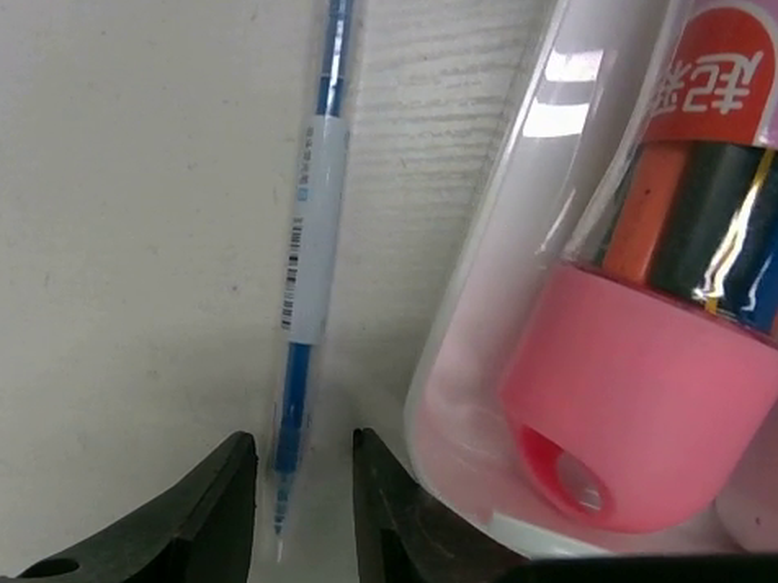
If a torch held at the camera lights two identical objects, which ends up lit more weakly, the pink cap at pixel (651, 389) or the blue pen at pixel (321, 209)?
the blue pen
If the arm is centered on the pink cap at pixel (651, 389) and needs to be centered on the blue pen at pixel (321, 209), does it move right or left in the camera view?
left
If a robot cleared objects in order of distance from the camera, nearest first, would the blue pen at pixel (321, 209) be cleared before the pink cap at pixel (651, 389)?
no
Listing the blue pen at pixel (321, 209) and the pink cap at pixel (651, 389) by position from left to right, someone accidentally reversed the order. Which ended up first, the pink cap at pixel (651, 389) or the blue pen at pixel (321, 209)?
the pink cap
